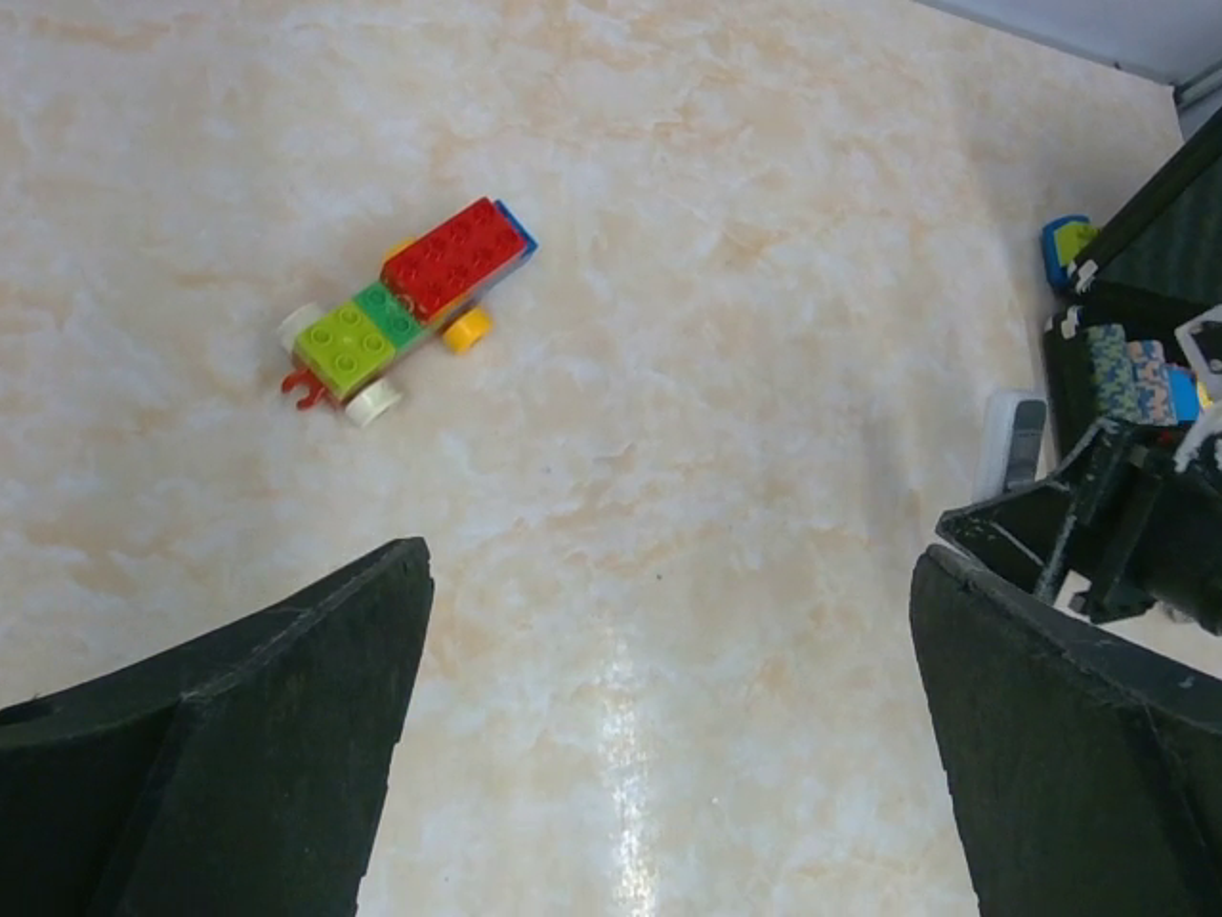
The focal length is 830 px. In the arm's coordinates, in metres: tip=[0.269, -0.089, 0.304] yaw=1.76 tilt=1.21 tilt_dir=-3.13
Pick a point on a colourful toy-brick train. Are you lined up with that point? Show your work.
Colourful toy-brick train: pixel (348, 342)
Spot straight below the gripper: (411, 657)
Gap right in the image ≈ -0.047 m
Gap up in the image ≈ 0.135 m
Image right, in the arm's axes = (cos(yaw), sin(yaw)) = (cos(1.76), sin(1.76)) = (-0.188, 0.982)
Image up, in the arm's axes = (-sin(yaw), cos(yaw)) = (-0.982, -0.188)
Move = gap right × image right + gap up × image up = -0.047 × (-0.188, 0.982) + 0.135 × (-0.982, -0.188) = (-0.124, -0.072) m
Target = tip + move = (0.269, -0.089) + (-0.124, -0.072) = (0.145, -0.161) m
Distance to move = √((-0.124)² + (-0.072)²) = 0.143 m
Lined up (within 0.02 m)? 0.143 ≥ 0.02, so no
